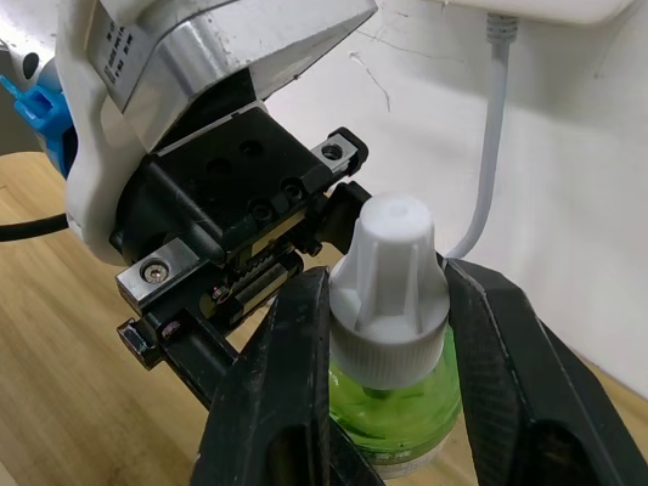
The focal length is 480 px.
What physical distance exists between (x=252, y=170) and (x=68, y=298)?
0.712 feet

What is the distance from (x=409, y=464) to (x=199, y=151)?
88mm

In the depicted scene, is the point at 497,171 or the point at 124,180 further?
the point at 497,171

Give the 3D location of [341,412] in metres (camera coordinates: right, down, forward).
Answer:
(0.004, 0.037, 0.106)

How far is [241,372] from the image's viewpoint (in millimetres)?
70

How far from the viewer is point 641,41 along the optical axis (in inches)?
6.40

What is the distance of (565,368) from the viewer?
0.210 feet

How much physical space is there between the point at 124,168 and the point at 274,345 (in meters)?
0.065

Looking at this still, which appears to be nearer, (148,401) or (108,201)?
(108,201)

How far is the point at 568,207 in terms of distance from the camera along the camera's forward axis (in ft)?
0.750

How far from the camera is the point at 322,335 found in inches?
2.99

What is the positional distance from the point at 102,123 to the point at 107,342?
19.8 cm

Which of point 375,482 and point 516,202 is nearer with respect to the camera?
point 375,482

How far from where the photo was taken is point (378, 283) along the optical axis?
0.088 meters

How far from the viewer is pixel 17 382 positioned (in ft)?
0.826

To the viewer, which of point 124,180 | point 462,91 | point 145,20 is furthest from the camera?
point 462,91

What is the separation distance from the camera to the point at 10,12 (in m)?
0.127

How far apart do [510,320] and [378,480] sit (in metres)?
0.039

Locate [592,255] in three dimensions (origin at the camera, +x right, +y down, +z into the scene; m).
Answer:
(0.139, 0.007, 0.237)

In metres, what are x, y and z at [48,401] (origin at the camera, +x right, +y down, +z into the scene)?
(-0.139, 0.080, 0.246)

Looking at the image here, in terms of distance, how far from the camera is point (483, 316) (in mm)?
77

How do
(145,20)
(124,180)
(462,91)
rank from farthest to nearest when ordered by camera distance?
1. (462,91)
2. (124,180)
3. (145,20)
